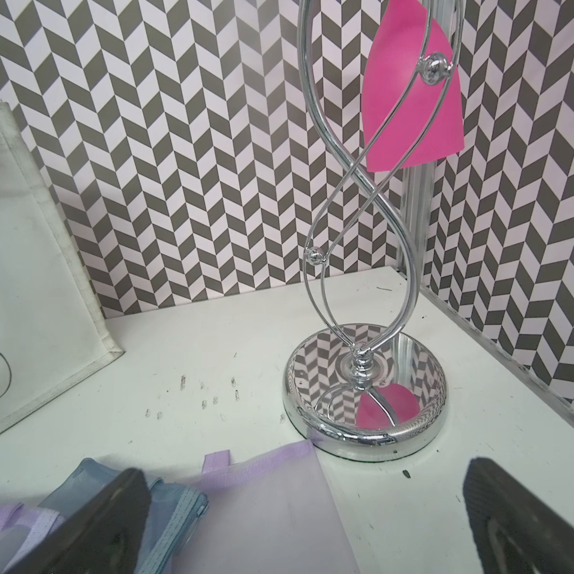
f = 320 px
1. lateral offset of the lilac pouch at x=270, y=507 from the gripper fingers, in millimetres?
left: 13
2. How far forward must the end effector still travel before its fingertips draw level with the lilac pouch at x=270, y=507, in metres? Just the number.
0.067
